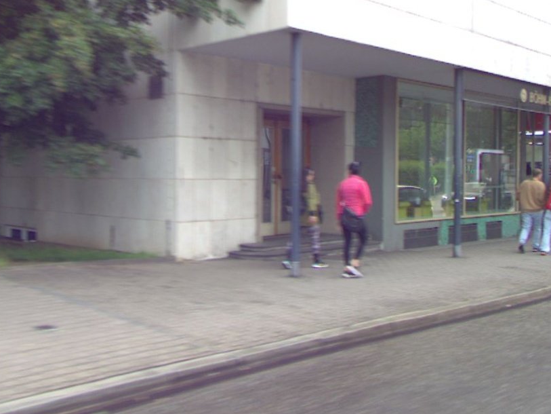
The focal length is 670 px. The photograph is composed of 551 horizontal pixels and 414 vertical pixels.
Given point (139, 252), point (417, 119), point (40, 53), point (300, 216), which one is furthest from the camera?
point (417, 119)

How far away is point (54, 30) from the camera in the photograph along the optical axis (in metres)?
8.44

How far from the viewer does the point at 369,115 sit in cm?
1489

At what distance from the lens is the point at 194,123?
1153 centimetres

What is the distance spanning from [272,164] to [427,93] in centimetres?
453

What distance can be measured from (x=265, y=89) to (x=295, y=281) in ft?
15.2

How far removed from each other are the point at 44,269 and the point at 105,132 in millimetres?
4341

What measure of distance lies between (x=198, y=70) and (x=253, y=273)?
3728mm

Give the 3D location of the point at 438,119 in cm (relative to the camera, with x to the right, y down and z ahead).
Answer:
(424, -227, 1883)

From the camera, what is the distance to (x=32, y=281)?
7894mm

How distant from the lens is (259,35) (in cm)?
1041

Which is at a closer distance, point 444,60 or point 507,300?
point 507,300

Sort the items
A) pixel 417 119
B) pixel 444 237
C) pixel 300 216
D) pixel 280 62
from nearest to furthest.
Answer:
pixel 300 216 → pixel 280 62 → pixel 444 237 → pixel 417 119

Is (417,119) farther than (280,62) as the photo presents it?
Yes

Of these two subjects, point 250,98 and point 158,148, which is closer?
point 158,148

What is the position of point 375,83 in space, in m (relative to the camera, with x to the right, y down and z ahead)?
(2.06, -2.54, 14.78)

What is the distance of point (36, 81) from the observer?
27.8 feet

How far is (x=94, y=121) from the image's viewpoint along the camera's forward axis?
421 inches

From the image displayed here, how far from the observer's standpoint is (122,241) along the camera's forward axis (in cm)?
1236

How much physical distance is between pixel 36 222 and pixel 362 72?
780 centimetres

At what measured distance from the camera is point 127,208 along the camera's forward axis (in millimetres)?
12236

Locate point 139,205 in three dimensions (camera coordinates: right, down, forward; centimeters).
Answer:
(-247, -1, 1200)

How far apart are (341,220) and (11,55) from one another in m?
5.41
